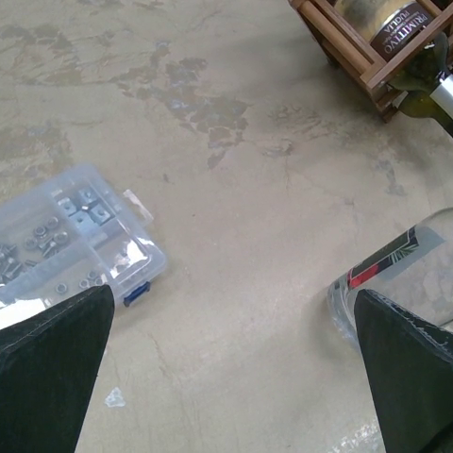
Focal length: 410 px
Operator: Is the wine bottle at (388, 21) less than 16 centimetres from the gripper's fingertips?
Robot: No
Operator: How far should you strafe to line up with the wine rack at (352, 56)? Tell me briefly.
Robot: 10.3 centimetres right or so.
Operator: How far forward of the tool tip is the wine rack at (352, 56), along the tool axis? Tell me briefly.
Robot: 30.5 centimetres along the approach axis.
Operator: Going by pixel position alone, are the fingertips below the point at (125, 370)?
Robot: No.
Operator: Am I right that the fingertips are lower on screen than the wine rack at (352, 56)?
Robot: Yes.
